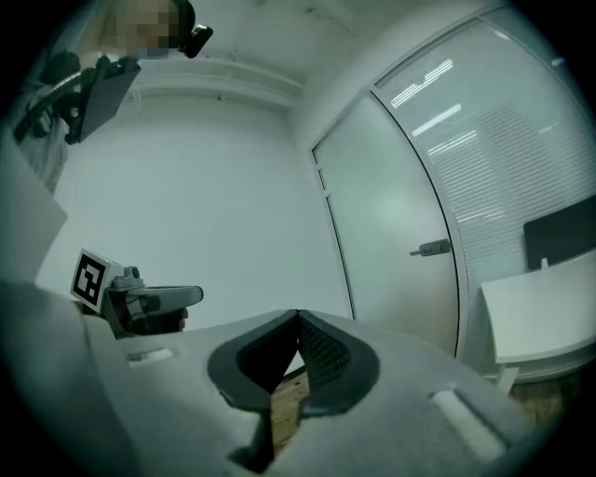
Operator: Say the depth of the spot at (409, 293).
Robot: 77.1 centimetres.
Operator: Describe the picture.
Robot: A wide-angle view over a gripper's dark-padded jaws shows a pale room with a frosted door, a glass partition, a white table and, on the left, another handheld device with a square black-and-white marker near a partly visible person.
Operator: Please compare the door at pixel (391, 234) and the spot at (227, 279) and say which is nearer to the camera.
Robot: The door at pixel (391, 234).
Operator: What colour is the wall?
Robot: White or pale grey
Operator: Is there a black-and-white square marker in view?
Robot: Yes, there is one on the device at the left.
